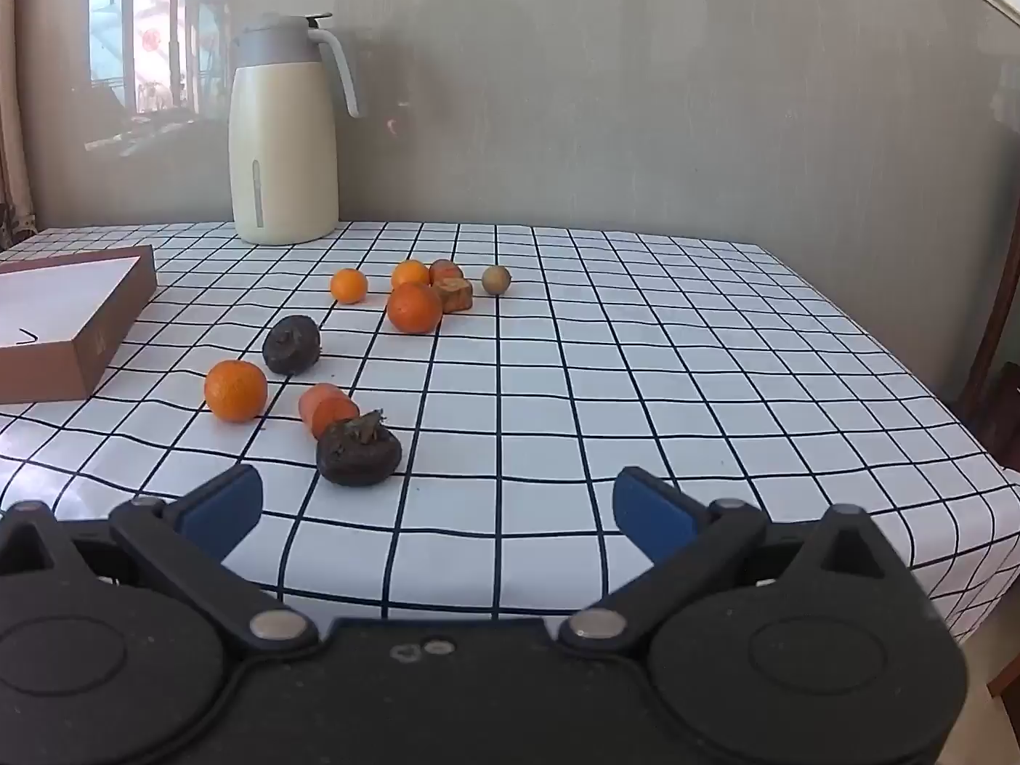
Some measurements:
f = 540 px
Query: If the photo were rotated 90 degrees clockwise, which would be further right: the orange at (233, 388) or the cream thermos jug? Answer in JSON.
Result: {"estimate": "the cream thermos jug"}
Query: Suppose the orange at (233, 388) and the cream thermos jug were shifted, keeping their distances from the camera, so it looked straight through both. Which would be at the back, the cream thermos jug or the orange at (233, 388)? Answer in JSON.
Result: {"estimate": "the cream thermos jug"}
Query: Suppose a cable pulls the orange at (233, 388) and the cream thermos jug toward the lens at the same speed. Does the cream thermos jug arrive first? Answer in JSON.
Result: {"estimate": "no"}
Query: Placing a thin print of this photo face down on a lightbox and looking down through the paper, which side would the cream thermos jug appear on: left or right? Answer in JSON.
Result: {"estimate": "right"}
